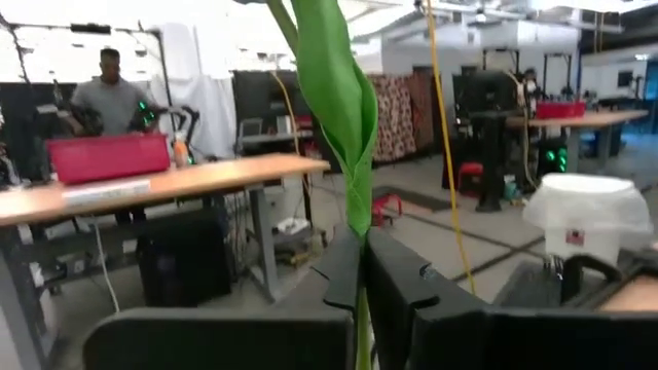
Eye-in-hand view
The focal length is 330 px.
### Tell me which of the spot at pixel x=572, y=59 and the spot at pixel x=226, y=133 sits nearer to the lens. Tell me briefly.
the spot at pixel x=226, y=133

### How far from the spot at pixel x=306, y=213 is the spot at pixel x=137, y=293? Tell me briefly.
About 4.9 feet, straight-line.

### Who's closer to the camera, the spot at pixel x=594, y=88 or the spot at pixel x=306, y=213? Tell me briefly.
The spot at pixel x=306, y=213 is the nearer one.

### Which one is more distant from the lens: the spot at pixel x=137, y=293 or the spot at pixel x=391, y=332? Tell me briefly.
Looks like the spot at pixel x=137, y=293.

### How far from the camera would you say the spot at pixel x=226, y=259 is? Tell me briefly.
Close to 7.6 feet.

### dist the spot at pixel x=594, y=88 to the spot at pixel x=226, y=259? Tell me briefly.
Roughly 18.7 feet.

